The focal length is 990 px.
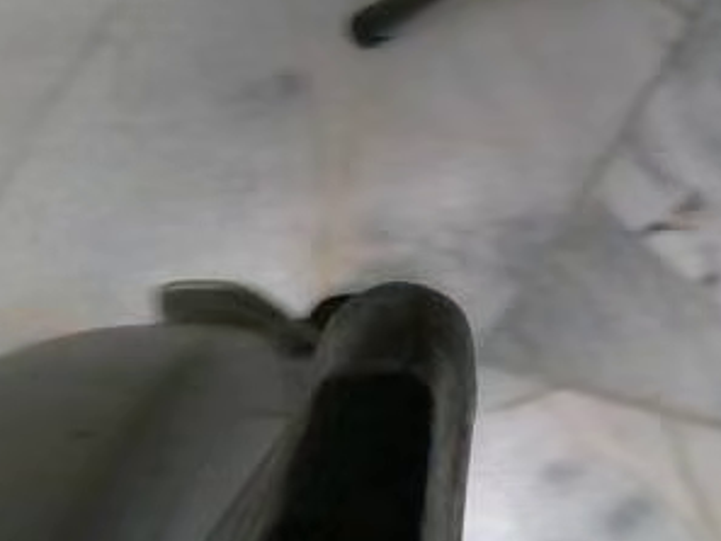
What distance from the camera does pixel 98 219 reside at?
0.655m

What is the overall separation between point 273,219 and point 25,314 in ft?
0.547

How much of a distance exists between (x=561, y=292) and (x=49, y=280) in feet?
1.075

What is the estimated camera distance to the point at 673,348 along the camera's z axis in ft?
2.077

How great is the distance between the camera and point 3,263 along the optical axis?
0.661m

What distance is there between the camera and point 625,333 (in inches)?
25.02

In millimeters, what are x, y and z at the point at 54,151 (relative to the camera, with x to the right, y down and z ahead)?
(-190, -76, 654)

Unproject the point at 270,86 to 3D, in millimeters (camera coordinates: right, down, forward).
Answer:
(-56, -118, 644)

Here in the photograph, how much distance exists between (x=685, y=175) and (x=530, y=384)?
0.172 m

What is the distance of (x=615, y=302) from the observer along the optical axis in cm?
63.5

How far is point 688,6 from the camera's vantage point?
2.037 feet

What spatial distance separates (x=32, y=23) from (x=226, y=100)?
0.125 meters

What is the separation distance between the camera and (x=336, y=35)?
63.8 centimetres

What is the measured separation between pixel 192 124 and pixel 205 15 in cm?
6.9

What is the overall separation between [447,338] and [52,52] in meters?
0.600

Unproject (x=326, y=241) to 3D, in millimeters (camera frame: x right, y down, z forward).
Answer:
(-20, -19, 645)

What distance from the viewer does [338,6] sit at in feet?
2.016

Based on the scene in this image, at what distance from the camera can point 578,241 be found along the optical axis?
636 millimetres
